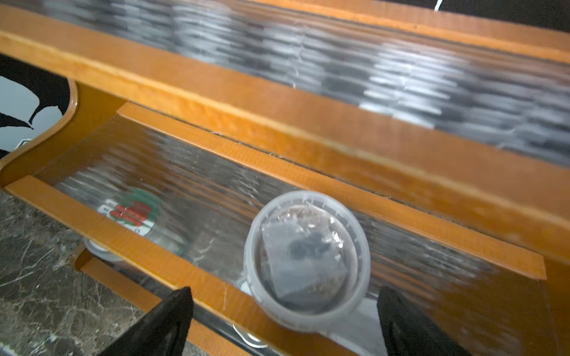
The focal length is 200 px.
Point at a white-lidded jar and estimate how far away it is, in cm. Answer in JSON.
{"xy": [307, 251], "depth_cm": 11.3}
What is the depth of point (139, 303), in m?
0.26
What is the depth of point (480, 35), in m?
0.08
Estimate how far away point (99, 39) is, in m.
0.07
